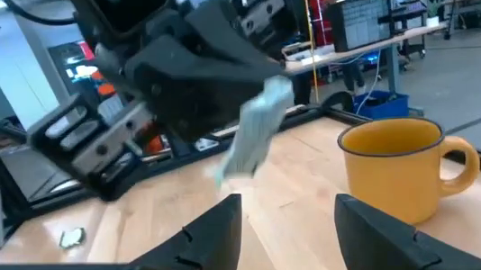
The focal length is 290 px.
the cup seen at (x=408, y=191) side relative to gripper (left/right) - Right
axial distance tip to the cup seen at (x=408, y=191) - 0.175 metres
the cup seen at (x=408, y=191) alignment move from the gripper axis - Right: 0.145 metres; down: 0.086 metres
